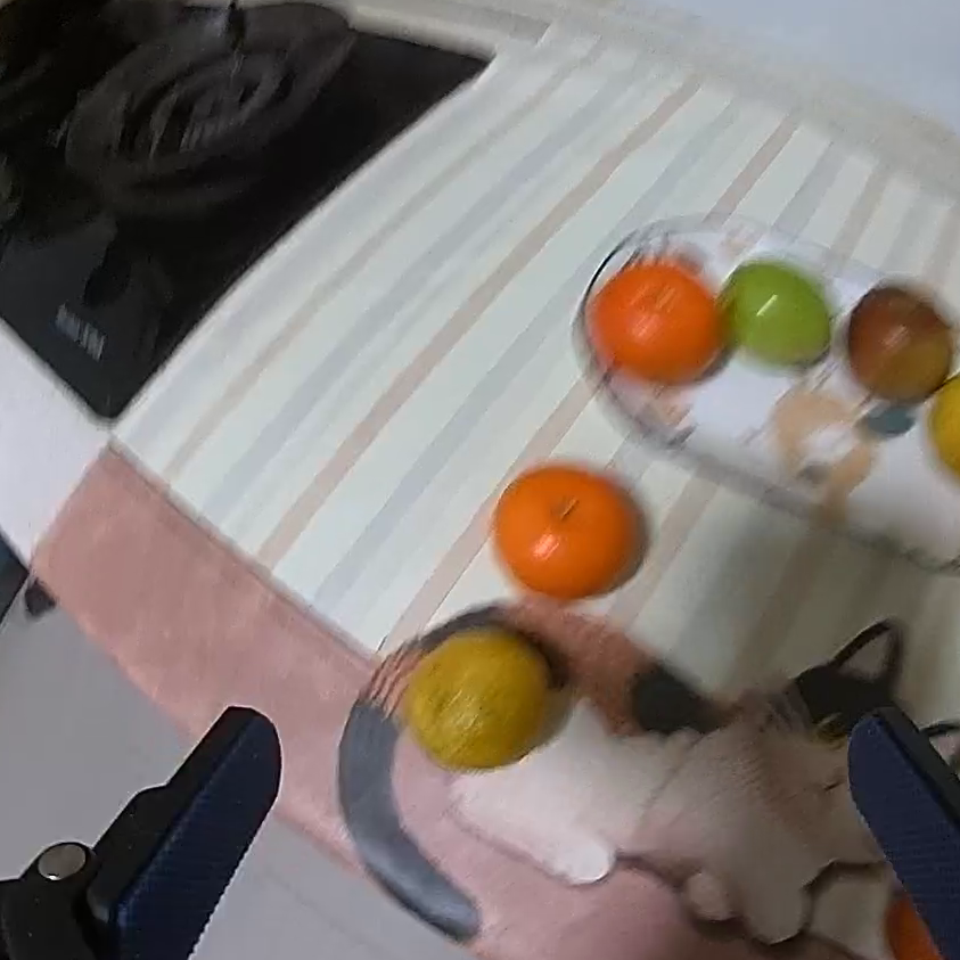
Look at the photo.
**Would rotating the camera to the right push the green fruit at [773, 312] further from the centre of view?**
no

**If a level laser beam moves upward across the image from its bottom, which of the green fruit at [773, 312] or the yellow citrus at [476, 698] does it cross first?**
the yellow citrus

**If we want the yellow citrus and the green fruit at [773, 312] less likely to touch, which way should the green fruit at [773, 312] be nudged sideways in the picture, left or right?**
right

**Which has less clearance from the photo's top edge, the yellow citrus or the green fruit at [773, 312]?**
the green fruit

